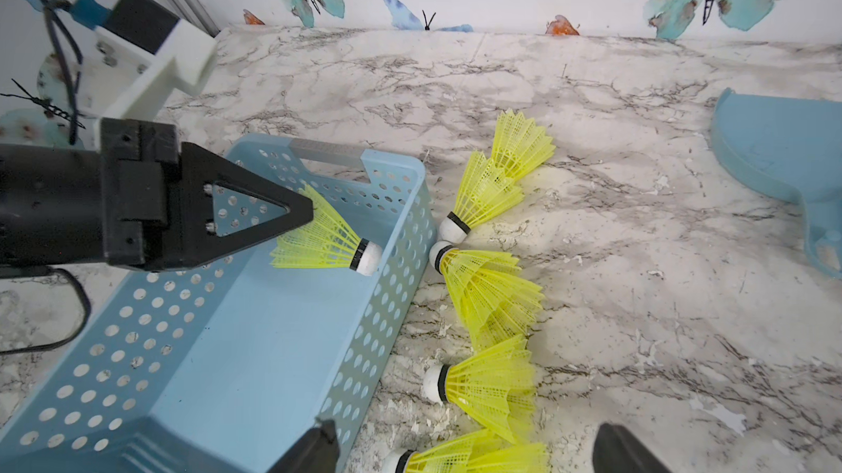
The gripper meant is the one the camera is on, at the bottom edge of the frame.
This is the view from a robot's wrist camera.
- How far do the arm's fingertips sit from the light blue storage box at pixel [384, 285]? I need it in mm. A rough figure will do. Number only.
= 172
- sideways and vertical correction to aim the gripper at the blue scoop at pixel [811, 154]? I need it in mm. A rough figure will do. Number only. Use signs: + is right and up.
= 312, 18
- How much more must the gripper move forward for its fingers to be level with the blue scoop at pixel [811, 154]? I need it in mm. A rough figure will do. Number only.
= 254
